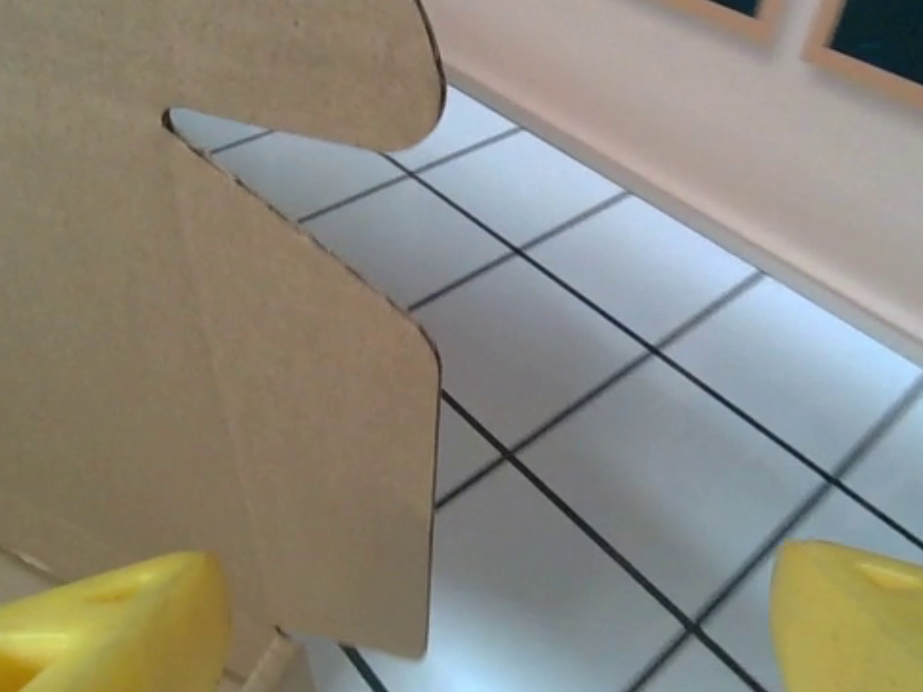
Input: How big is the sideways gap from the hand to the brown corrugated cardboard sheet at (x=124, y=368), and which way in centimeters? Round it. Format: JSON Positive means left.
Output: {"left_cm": 8}
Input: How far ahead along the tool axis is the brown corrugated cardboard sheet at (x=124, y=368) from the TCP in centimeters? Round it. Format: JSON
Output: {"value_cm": 7}
